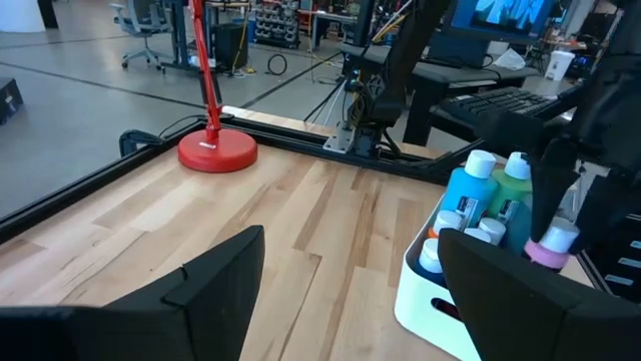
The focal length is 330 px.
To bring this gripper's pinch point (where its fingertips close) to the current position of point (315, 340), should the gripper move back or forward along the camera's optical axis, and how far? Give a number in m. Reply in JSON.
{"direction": "forward", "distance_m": 0.213}

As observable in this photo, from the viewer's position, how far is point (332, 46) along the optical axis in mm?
5926

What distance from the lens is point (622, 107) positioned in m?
0.234

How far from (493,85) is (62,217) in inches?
43.55

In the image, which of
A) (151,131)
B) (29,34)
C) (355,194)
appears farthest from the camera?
(29,34)

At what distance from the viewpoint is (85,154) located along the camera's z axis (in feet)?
7.094

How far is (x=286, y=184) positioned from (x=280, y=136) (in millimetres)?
175

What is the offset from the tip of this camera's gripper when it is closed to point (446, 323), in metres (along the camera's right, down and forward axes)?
(0.107, 0.115, 0.199)

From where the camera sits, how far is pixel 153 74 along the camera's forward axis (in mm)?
3817

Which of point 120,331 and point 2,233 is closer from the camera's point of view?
point 120,331

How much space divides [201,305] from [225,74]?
15.007 feet

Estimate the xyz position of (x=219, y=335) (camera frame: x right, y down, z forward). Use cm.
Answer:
(-2.4, 3.4, 7.3)

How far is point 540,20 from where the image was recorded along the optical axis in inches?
30.11

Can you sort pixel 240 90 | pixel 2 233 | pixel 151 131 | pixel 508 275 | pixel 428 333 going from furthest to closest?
pixel 240 90 > pixel 151 131 > pixel 2 233 > pixel 428 333 > pixel 508 275

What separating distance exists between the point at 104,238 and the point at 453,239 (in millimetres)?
445

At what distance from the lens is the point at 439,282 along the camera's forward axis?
0.311 metres

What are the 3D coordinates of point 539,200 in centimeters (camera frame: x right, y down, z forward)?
(18.4, 1.4, 27.4)

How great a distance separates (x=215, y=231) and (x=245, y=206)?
7.0 centimetres

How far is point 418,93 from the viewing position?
0.905 meters

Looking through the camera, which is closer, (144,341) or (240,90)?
(144,341)

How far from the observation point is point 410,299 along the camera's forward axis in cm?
32.3

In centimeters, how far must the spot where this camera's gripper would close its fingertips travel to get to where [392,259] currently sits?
34.9

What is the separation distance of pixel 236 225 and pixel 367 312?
21.7cm

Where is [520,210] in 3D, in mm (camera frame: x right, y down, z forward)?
(208, 28, 340)

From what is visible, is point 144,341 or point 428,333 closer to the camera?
point 144,341

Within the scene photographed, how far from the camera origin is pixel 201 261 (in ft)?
0.258

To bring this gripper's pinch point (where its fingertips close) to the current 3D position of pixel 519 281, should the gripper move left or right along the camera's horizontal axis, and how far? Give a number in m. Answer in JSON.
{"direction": "right", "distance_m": 0.032}
